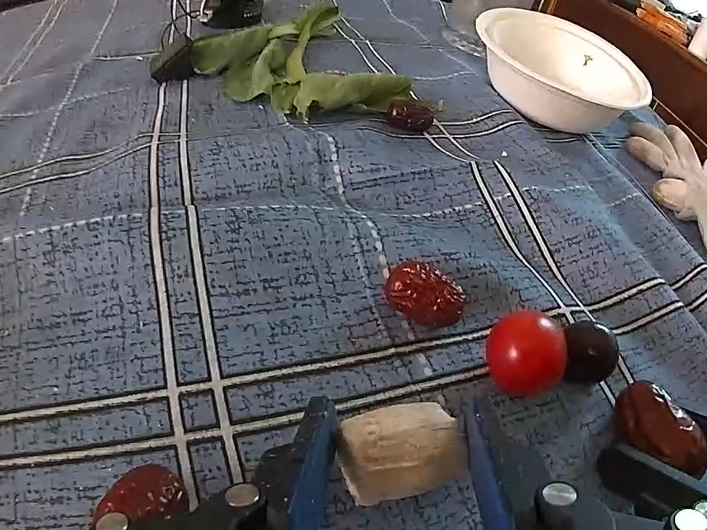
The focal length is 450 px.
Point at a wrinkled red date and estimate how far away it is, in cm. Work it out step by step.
Location: (416, 287)
Opposite edges: (390, 271), (459, 319)
Size in pixels = √((459 − 390)² + (319 − 271)²) = 84 px
Physical size ≈ 3.0 cm
Depth = focal length × physical size / size in pixels = 450 × 3.0 / 84 = 16.1 cm
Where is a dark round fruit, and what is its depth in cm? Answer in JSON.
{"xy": [593, 350], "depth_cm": 15.5}
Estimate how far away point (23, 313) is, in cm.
12.0
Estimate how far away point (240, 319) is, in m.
0.15
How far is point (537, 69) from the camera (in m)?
0.34
